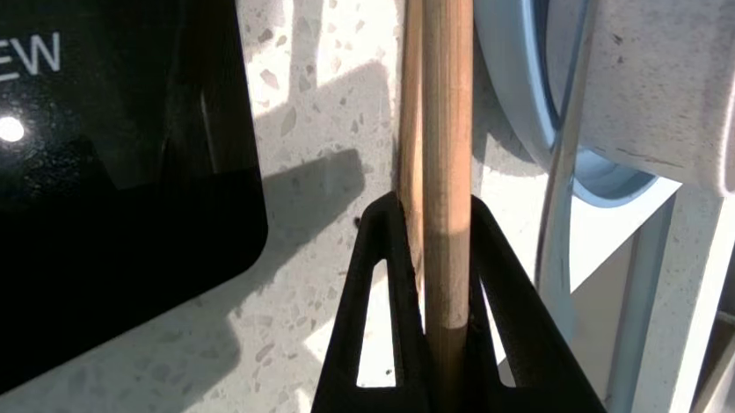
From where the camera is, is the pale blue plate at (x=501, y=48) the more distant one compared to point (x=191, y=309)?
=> Yes
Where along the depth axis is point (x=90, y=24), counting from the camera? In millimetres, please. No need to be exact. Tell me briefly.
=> Along the camera's viewing axis, point (x=90, y=24) is 79 mm out.
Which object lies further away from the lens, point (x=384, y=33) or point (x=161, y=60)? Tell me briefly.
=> Looking at point (x=384, y=33) and point (x=161, y=60), the one further back is point (x=384, y=33).
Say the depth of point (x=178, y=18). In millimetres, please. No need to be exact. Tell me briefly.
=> The z-distance from the camera to point (x=178, y=18) is 88 mm.
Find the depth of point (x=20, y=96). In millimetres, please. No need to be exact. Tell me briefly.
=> The range from the camera to point (x=20, y=96) is 74 mm.
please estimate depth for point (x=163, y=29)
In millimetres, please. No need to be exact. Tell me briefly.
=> Measured from the camera, point (x=163, y=29) is 86 mm away.
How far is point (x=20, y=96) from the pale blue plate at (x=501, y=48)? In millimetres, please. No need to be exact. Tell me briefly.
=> The estimated distance from the pale blue plate at (x=501, y=48) to point (x=20, y=96) is 99 mm.
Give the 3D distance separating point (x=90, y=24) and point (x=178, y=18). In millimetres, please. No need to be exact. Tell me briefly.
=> The distance separating point (x=90, y=24) and point (x=178, y=18) is roughly 13 mm.
